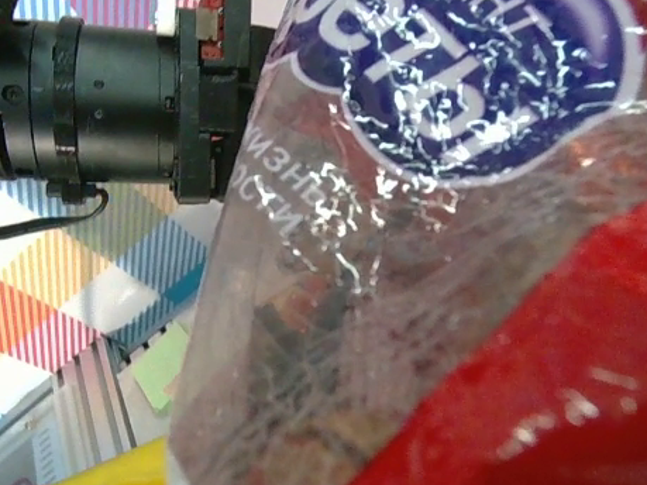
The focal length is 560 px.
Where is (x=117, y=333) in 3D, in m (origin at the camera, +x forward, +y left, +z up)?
(0.708, 0.267, -0.118)

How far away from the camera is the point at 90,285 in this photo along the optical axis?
0.642 m

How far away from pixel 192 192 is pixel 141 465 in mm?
108

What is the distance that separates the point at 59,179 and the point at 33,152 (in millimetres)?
15

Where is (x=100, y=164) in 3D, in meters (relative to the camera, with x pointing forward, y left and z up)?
(0.187, 0.077, 0.027)

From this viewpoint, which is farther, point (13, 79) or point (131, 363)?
point (131, 363)

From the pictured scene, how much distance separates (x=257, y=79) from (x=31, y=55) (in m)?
0.072

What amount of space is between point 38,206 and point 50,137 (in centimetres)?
42.3

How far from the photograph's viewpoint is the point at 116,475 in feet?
0.229

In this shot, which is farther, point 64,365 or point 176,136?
point 64,365

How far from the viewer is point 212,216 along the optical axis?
2.181 feet

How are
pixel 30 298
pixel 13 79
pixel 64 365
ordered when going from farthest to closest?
pixel 64 365, pixel 30 298, pixel 13 79

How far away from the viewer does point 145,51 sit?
0.183m

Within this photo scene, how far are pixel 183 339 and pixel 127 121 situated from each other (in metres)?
0.465

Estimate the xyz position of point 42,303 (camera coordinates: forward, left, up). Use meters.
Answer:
(0.625, 0.324, -0.071)

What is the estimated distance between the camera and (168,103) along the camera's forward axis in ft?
0.599

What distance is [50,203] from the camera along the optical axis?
1.815 feet

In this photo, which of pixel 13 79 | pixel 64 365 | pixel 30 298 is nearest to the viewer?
pixel 13 79

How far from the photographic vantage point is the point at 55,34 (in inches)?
6.90

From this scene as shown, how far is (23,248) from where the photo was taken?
22.51 inches

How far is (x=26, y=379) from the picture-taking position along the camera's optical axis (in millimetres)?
684

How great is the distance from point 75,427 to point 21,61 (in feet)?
1.886
